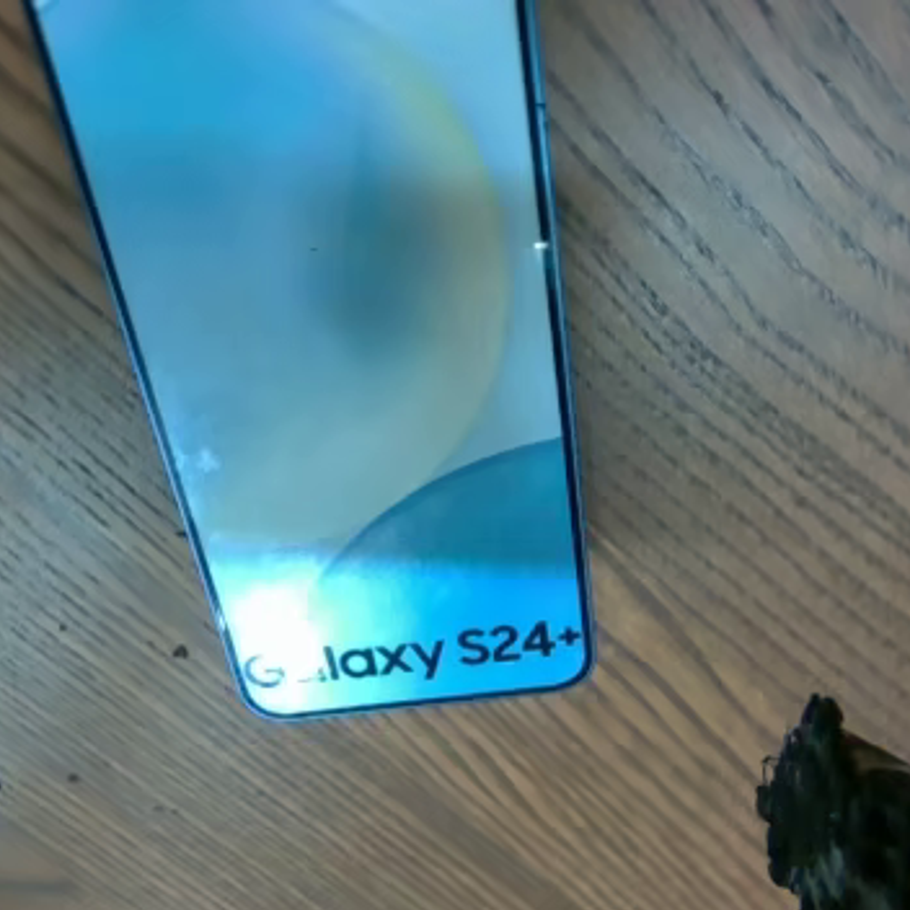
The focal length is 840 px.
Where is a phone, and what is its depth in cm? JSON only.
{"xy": [306, 133], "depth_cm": 13.0}
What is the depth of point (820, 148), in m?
0.136
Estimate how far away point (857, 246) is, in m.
0.142
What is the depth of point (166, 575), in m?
0.176
